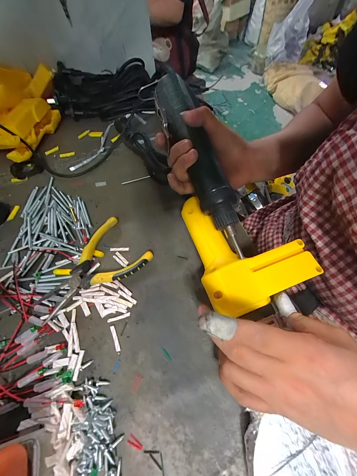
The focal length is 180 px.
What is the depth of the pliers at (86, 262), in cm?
24.7
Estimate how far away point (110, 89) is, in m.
0.399
